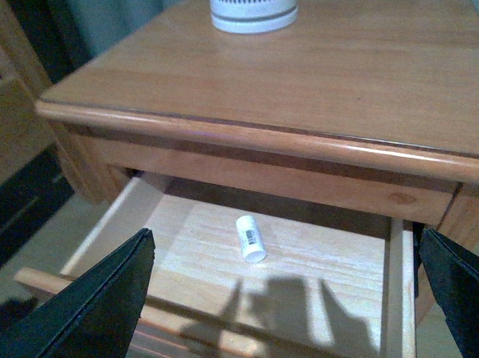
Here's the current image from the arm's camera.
Input: How far is the drawer at x=341, y=263 from the fingertips, broken down into sideways, up-down and forward-back? Answer in a sentence.
Output: To touch the drawer at x=341, y=263, the robot must shift its gripper 9.3 centimeters right, 23.6 centimeters down and 21.7 centimeters forward.
Input: How far is the bottle at x=251, y=237 displaced sideways from the gripper fingers? Answer in a sentence.
Output: The left/right displacement of the bottle at x=251, y=237 relative to the tool tip is 1.8 centimeters left.
Input: Approach-axis distance from fingertips to the bottle at x=251, y=237, please. Answer in a sentence.
Output: Along the tool axis, the bottle at x=251, y=237 sits beyond the tool tip by 23.8 centimeters.
